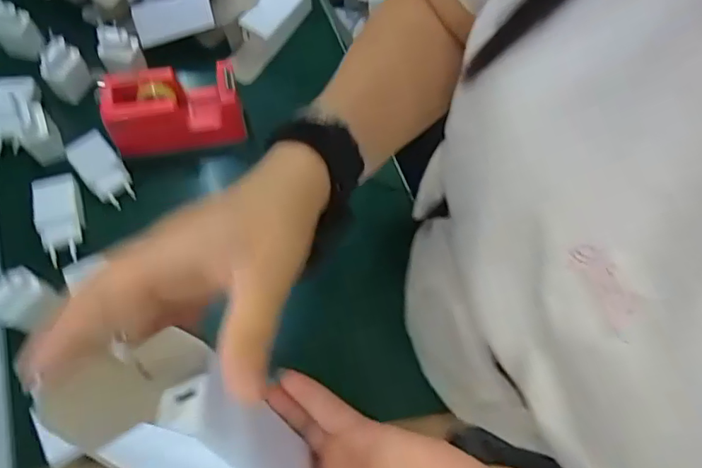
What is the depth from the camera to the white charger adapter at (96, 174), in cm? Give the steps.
Opposite edges: (70, 143), (120, 210)
Physical size parallel to the image plane ≈ 8.4 cm
Apparent size = √((120 − 70)² + (210 − 143)²) = 84 px
Focal length ≈ 520 px
Distance from the camera = focal length × physical size ÷ apparent size = 520 × 8.4 ÷ 84 = 52.0 cm
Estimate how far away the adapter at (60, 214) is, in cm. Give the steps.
Opposite edges: (43, 178), (57, 267)
Physical size parallel to the image plane ≈ 8.8 cm
Apparent size = √((57 − 43)² + (267 − 178)²) = 90 px
Distance from the camera = focal length × physical size ÷ apparent size = 520 × 8.8 ÷ 90 = 50.8 cm
